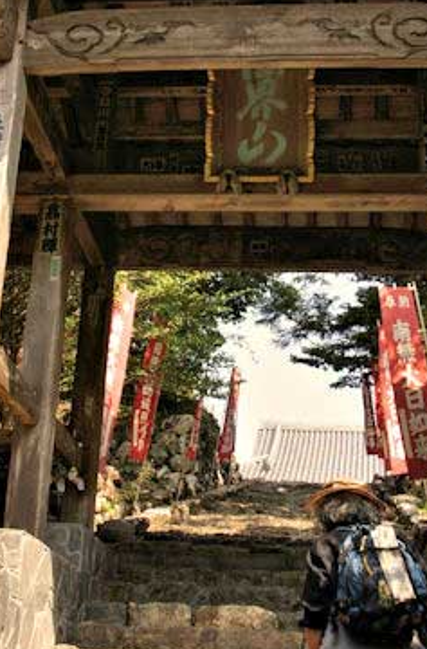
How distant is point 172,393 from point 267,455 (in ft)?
48.0

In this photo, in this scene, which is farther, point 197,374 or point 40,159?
point 197,374

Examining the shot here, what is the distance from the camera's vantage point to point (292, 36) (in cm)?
768

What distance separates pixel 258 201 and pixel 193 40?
2.27 meters

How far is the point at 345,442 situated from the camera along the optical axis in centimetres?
3594

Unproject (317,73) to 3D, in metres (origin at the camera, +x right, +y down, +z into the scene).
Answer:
(1.05, -2.53, 10.26)

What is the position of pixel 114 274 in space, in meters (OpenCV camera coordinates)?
(-1.16, -0.58, 11.93)

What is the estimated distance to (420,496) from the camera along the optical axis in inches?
814

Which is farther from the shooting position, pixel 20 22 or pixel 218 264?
pixel 218 264

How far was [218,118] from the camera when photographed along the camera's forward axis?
9.41 meters

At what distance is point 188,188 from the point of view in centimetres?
980

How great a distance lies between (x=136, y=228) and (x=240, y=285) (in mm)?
8781

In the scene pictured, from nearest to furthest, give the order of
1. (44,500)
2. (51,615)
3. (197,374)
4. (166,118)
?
(51,615)
(44,500)
(166,118)
(197,374)

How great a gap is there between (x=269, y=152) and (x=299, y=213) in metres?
2.22

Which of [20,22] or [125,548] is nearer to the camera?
[20,22]

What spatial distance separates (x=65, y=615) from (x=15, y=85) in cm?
423

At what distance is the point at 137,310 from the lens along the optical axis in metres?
18.7

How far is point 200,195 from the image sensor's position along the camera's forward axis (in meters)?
9.72

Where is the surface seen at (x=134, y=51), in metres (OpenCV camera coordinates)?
(-0.61, -2.09, 7.76)

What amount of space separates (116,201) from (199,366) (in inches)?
448

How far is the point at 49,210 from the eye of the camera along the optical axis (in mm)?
9986

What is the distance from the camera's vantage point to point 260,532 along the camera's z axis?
44.5 feet

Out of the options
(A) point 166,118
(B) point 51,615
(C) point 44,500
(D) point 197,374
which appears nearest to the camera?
(B) point 51,615
